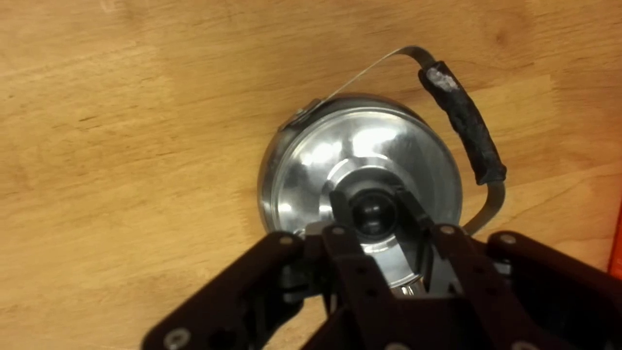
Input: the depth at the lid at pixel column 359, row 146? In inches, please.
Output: 6.8
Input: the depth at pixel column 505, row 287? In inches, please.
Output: 3.6
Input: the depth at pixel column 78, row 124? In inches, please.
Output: 9.3
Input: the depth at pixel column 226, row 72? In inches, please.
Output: 9.4
